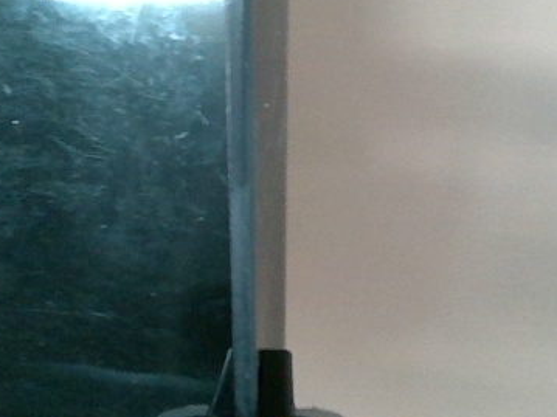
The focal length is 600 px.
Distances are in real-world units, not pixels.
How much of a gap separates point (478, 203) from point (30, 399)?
0.22 m

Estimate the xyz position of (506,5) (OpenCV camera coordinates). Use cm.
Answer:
(10.4, -9.2, 26.3)

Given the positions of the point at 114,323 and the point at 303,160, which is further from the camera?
the point at 303,160

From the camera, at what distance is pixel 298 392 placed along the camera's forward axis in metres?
0.35

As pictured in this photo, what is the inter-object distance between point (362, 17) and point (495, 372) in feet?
0.68

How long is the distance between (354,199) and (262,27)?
192 mm

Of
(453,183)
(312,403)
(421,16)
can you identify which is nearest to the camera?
(421,16)

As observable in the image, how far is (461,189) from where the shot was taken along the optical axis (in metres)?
0.30

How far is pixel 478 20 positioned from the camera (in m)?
0.27

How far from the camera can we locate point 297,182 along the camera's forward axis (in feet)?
0.99

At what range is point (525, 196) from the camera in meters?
0.29

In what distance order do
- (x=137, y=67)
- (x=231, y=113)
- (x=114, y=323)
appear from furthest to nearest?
(x=114, y=323), (x=137, y=67), (x=231, y=113)

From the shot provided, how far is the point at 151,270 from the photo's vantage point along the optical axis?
0.719ft

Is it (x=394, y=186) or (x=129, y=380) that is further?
(x=394, y=186)

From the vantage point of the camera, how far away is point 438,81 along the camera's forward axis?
27.8cm

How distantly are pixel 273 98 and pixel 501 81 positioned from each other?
0.17 metres

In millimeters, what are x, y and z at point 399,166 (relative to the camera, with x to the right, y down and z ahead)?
(60, -21, 295)

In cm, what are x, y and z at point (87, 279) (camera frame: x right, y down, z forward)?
(-6.9, 2.6, 22.4)

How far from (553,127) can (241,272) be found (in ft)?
0.72

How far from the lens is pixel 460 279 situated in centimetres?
31.5

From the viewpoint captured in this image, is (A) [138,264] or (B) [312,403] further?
(B) [312,403]

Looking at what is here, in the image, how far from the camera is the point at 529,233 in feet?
0.99

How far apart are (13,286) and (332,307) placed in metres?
0.16
